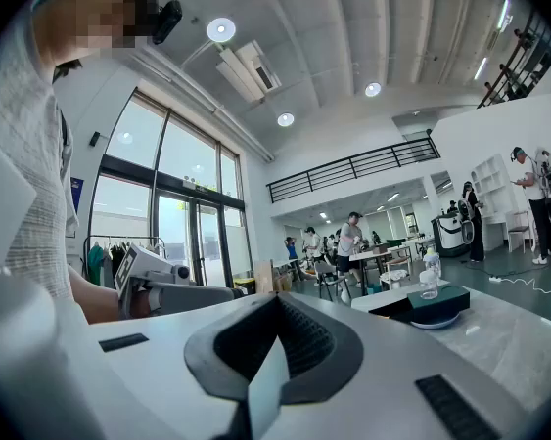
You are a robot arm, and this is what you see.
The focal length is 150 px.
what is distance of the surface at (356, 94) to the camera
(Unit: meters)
Approx. 3.87 metres.
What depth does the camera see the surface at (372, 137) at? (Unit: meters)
Approx. 3.84 metres.
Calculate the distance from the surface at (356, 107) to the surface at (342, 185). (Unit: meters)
Approx. 3.00 metres.
